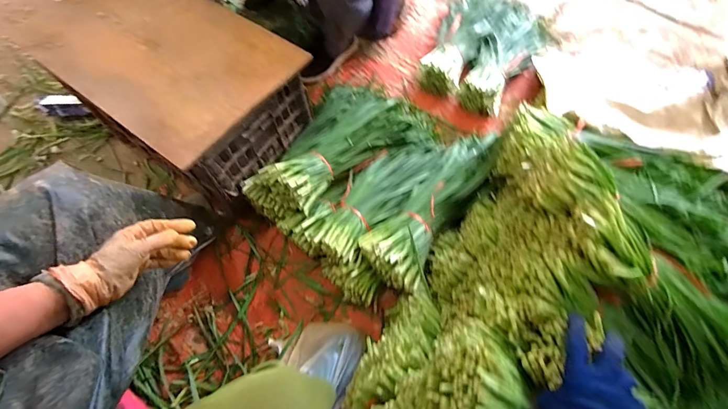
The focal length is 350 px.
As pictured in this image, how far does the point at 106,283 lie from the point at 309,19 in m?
1.046

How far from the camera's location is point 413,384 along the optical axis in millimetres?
494

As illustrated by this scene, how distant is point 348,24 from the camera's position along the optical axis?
79.0 centimetres

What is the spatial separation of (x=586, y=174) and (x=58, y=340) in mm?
704

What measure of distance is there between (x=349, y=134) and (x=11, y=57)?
3.683ft

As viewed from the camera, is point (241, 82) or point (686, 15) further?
point (686, 15)

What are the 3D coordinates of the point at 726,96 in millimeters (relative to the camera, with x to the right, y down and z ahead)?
(998, -298, 960)

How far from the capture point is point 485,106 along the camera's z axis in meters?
0.966

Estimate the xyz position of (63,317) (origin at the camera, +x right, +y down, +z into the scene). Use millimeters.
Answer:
(-345, 129, 400)

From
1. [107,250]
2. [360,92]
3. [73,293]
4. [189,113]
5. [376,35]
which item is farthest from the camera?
[376,35]

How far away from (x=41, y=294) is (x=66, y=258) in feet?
0.199

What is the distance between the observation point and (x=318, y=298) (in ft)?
2.603

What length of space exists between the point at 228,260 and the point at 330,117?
43.4 cm

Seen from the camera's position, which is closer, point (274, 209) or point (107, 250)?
point (107, 250)

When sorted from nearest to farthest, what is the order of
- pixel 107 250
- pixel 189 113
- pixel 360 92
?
pixel 107 250, pixel 189 113, pixel 360 92

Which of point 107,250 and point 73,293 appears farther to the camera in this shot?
point 107,250

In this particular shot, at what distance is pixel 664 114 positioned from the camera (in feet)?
3.269

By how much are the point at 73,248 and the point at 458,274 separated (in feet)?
1.934

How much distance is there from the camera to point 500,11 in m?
1.099

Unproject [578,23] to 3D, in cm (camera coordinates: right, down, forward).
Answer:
(73.4, -61.9, 119.3)

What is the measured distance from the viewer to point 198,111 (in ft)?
2.137

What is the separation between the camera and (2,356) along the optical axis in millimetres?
368

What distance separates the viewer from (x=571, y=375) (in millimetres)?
394
